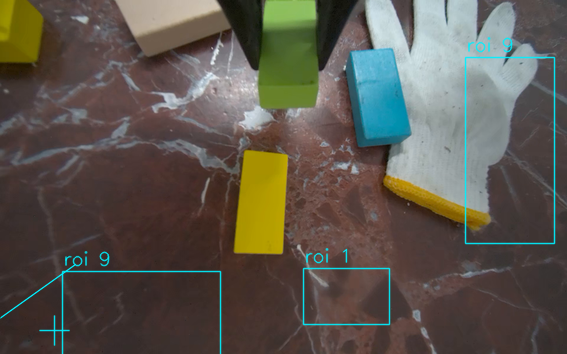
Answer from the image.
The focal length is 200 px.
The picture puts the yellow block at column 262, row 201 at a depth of 10.4 centimeters.
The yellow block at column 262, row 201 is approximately 2.4 centimeters in width.
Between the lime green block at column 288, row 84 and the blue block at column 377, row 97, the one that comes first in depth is the lime green block.
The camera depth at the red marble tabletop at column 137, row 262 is 10.0 centimeters.
